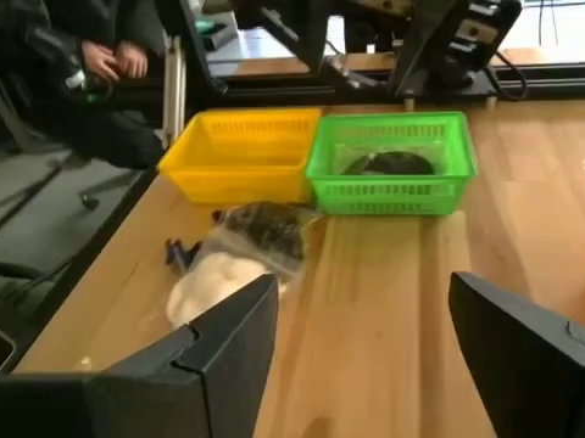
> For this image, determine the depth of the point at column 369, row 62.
63.7 cm
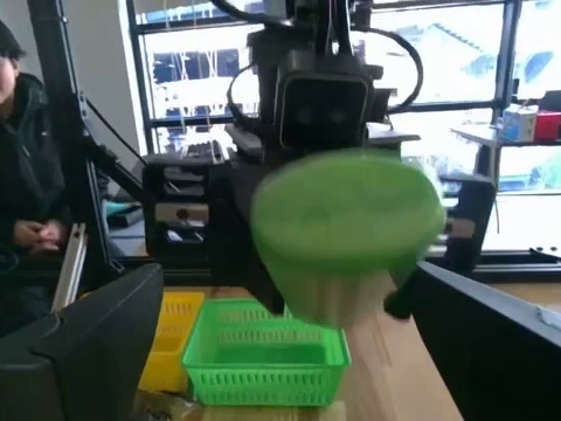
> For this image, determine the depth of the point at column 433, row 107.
327.2 cm
